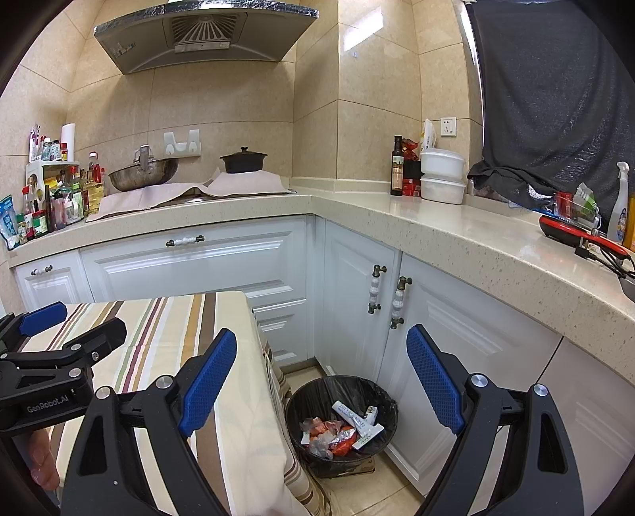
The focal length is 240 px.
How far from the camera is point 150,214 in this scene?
1.803 feet

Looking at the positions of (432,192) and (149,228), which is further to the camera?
(432,192)

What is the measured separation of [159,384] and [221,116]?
4.265 ft

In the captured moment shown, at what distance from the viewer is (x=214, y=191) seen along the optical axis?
2.252 feet

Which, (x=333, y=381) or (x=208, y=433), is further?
(x=333, y=381)

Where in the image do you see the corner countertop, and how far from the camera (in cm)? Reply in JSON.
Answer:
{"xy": [456, 234], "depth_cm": 31.1}

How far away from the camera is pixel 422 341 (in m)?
0.100

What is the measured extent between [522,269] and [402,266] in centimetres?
26.7

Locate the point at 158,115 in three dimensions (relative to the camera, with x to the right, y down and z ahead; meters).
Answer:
(-0.804, -0.752, 0.837)

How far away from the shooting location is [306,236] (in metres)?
0.815

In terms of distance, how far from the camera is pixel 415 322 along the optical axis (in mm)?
453

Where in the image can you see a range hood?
(206, 35)

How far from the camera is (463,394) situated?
68 mm

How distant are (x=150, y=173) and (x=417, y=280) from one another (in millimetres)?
894

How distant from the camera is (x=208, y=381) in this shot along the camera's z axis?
0.083 metres

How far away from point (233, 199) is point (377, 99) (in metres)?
0.697

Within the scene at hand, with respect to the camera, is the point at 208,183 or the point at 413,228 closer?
the point at 413,228

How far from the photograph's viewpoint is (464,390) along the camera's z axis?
0.226ft

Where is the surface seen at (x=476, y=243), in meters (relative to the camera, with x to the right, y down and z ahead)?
(0.210, -0.031, 0.280)

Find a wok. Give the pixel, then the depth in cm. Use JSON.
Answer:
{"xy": [143, 174], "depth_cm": 64.5}
